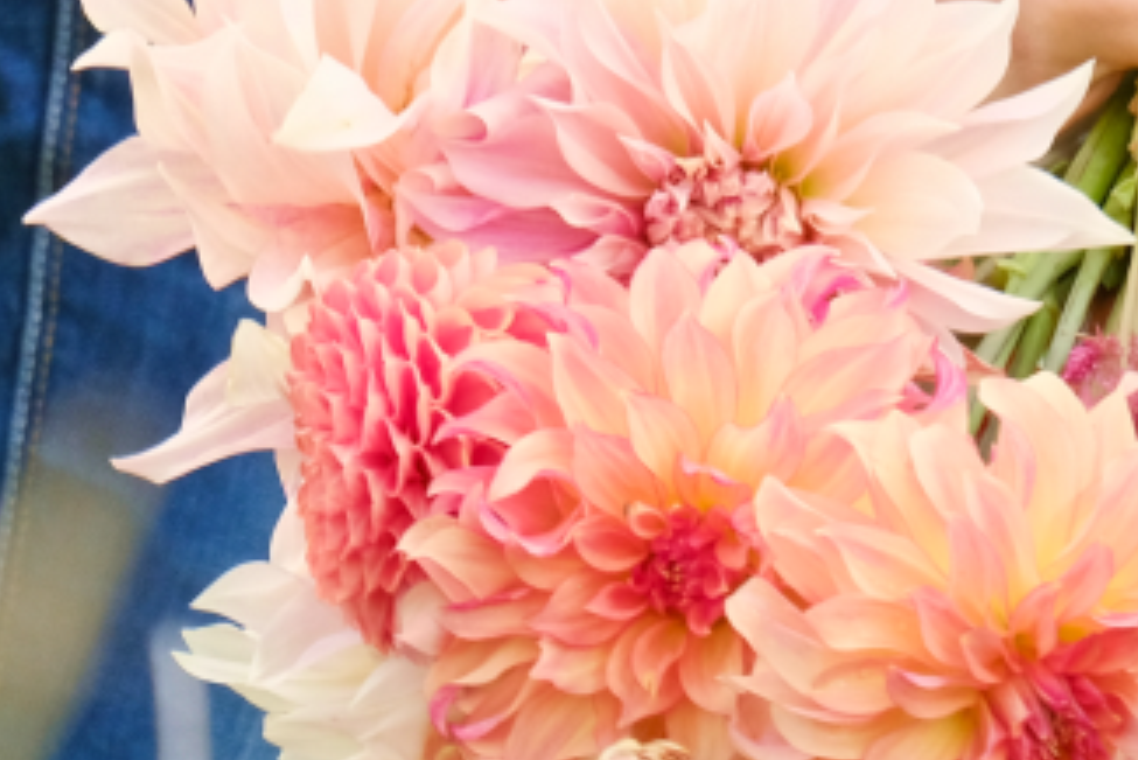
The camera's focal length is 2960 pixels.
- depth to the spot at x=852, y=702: 75.6 cm
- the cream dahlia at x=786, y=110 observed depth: 84.1 cm
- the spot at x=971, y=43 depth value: 86.0 cm
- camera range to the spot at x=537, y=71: 84.1 cm
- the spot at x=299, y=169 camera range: 83.4 cm
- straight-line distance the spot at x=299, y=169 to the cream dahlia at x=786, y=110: 13.8 cm
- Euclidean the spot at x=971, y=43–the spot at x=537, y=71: 12.6 cm
